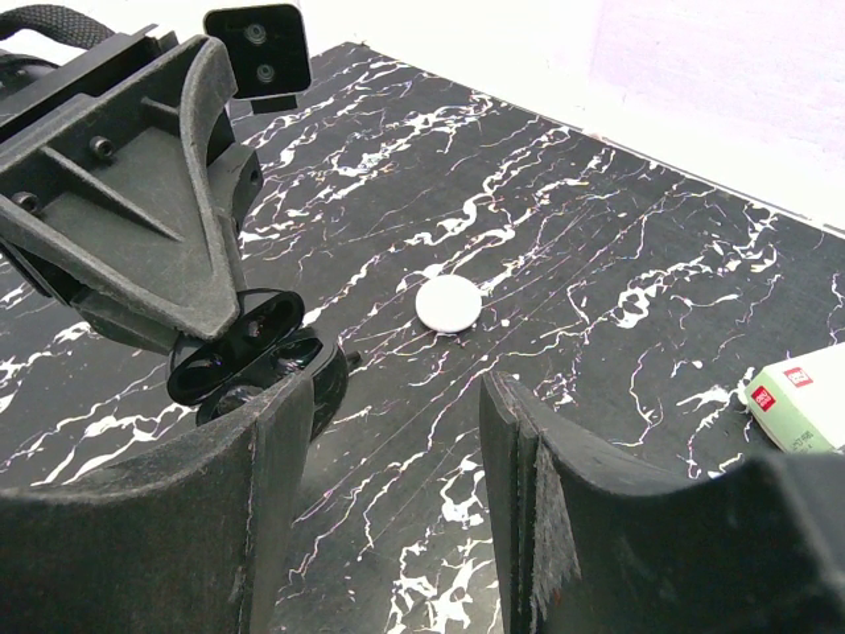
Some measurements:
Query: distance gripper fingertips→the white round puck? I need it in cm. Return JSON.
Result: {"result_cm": 24.8}
